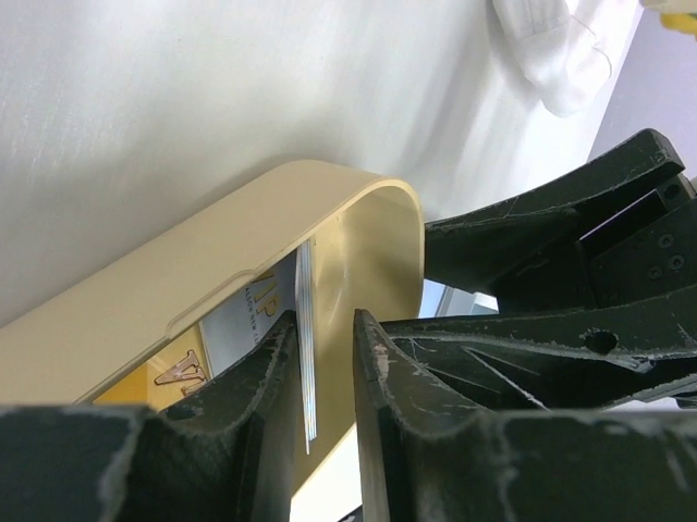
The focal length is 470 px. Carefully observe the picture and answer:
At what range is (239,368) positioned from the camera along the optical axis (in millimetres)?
97

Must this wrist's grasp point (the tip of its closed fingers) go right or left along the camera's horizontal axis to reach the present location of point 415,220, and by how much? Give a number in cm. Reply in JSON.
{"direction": "right", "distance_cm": 3.2}

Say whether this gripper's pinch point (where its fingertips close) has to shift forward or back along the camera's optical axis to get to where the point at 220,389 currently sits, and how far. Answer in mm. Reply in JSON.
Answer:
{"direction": "back", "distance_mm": 64}

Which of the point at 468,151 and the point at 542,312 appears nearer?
the point at 542,312

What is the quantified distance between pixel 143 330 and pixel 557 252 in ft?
0.571

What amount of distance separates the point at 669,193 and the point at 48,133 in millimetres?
205

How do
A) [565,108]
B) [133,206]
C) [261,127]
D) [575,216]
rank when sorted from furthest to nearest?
[565,108]
[575,216]
[261,127]
[133,206]

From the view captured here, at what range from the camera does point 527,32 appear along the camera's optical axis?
0.263m

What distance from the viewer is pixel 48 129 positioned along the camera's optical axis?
0.105 m

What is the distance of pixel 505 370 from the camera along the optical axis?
0.182 m

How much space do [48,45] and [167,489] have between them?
103mm

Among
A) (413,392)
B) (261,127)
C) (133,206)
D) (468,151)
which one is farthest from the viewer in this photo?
(468,151)

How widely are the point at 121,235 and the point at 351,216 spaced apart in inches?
3.63

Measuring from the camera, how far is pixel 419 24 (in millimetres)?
213

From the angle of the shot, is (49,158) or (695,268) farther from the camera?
(695,268)

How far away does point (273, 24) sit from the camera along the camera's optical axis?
14.7 centimetres

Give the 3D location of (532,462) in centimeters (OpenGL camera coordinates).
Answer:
(1.2, -1.4, -3.2)

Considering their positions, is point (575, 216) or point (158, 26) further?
point (575, 216)

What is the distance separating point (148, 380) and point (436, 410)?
0.099 metres

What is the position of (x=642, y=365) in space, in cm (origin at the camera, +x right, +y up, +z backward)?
(9.6, -3.5, -15.7)

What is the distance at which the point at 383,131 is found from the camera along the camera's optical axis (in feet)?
0.712

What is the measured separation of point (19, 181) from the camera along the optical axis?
0.338 feet

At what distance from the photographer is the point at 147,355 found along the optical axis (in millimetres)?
95

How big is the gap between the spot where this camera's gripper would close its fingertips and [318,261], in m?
0.050

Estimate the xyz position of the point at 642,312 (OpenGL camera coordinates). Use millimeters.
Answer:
(93, -16, -152)

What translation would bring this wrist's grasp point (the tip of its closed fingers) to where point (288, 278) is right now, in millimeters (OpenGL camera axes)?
(-16, 12, -26)

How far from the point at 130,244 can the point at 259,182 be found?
0.044 meters
